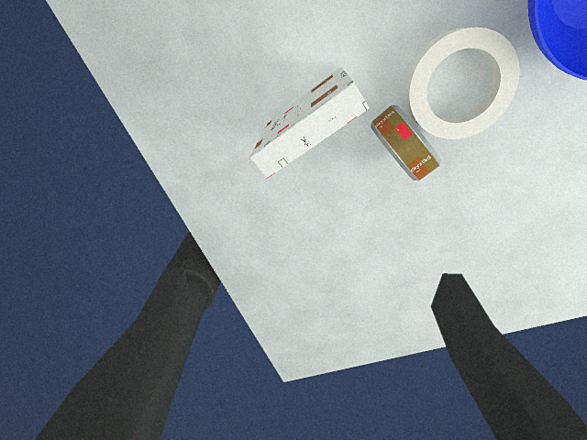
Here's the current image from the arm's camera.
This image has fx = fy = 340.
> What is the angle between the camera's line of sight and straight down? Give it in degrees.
approx. 29°
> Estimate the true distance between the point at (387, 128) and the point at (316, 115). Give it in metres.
approx. 0.107 metres
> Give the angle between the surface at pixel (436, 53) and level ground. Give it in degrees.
approx. 0°
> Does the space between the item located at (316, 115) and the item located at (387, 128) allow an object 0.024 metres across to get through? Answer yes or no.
yes
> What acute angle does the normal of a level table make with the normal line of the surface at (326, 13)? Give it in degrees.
approx. 0°
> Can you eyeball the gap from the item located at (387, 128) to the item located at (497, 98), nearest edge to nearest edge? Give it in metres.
approx. 0.007 metres
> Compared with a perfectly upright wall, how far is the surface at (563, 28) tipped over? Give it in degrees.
approx. 57°
